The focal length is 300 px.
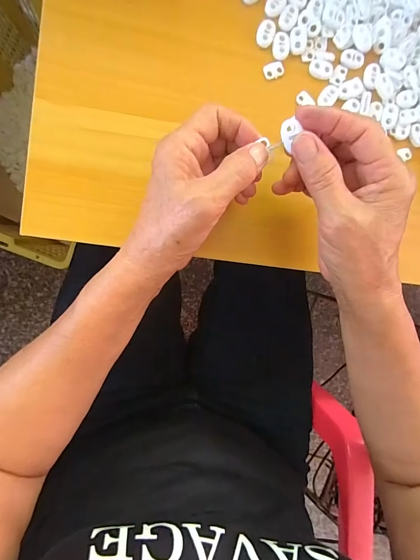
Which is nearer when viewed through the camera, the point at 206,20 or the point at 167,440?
the point at 206,20

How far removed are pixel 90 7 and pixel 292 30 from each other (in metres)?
0.172

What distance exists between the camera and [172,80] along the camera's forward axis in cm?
27.7

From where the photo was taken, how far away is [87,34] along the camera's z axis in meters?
0.246

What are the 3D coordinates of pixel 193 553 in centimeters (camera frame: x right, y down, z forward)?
(-1.0, 17.5, 19.4)

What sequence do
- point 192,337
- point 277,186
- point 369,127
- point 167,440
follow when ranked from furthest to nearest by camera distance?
point 192,337 > point 167,440 > point 277,186 > point 369,127

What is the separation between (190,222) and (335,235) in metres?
0.097

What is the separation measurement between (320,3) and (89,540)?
0.450 metres

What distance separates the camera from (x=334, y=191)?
199mm

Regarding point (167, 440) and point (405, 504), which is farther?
point (167, 440)

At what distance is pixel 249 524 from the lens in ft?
0.766

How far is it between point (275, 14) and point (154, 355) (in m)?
0.384

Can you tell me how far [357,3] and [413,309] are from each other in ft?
2.849

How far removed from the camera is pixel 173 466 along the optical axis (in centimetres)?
31.4

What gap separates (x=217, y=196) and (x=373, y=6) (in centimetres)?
25.6

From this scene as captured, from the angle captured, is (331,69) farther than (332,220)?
Yes

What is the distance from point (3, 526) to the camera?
19.8 centimetres

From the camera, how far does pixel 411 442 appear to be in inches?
10.43

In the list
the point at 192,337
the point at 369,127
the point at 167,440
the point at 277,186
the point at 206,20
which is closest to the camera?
the point at 369,127

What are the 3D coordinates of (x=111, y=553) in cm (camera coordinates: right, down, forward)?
(-5.9, 16.2, 18.0)

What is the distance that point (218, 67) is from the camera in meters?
0.280

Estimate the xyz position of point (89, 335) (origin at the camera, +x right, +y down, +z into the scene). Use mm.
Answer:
(-90, 41, 227)

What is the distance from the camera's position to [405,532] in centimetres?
24.9
